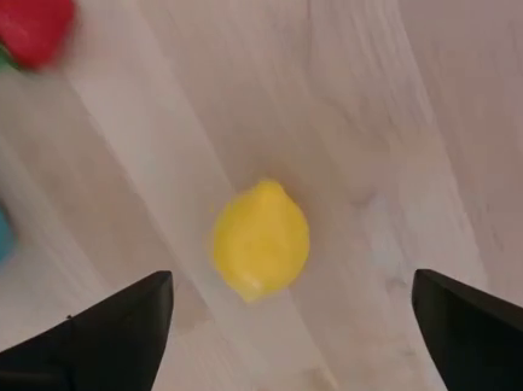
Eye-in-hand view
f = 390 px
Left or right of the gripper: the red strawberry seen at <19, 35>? Left.
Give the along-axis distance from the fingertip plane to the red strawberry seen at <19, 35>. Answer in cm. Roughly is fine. 7 centimeters.
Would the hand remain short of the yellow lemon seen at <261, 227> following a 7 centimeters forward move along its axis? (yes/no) No.
